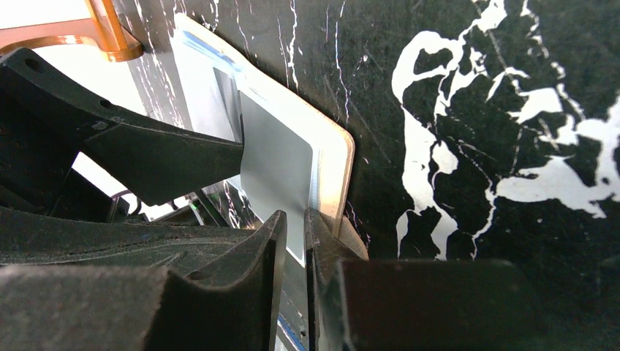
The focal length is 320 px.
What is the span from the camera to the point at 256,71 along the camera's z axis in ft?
0.471

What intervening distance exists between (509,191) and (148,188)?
17.8cm

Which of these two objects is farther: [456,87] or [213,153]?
[213,153]

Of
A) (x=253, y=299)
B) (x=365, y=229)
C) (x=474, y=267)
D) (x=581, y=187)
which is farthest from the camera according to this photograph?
(x=365, y=229)

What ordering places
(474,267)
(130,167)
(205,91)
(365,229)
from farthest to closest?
(205,91)
(130,167)
(365,229)
(474,267)

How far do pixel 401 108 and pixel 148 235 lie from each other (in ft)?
0.328

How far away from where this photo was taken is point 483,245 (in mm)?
82

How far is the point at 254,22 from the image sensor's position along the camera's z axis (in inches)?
5.26

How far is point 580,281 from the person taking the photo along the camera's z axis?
0.066 metres

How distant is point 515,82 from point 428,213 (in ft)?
0.145

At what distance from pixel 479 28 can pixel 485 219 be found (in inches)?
1.75

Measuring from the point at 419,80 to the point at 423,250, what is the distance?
0.054m

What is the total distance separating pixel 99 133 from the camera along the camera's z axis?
0.512ft

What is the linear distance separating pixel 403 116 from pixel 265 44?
0.075m

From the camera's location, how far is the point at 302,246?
175mm

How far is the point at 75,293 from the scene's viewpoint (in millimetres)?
32

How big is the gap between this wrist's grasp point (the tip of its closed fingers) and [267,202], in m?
0.041

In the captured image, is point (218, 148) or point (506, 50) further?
point (218, 148)

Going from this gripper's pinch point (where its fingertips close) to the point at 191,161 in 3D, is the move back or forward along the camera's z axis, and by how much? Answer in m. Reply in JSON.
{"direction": "forward", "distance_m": 0.029}

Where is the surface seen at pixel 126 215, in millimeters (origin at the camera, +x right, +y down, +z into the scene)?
(-114, 23, 194)

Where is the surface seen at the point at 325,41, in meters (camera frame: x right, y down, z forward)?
(0.005, -0.044, 0.102)

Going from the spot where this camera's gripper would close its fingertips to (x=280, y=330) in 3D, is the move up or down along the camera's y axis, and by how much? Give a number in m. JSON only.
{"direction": "down", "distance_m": 0.147}

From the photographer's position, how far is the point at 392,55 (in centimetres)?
8.3

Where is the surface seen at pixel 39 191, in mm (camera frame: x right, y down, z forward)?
(-118, 6, 137)

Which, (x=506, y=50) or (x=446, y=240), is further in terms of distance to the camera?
(x=446, y=240)

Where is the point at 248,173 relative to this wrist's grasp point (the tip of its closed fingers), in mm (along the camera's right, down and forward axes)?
(-29, -21, 43)

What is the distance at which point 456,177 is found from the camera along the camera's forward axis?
8.1 cm
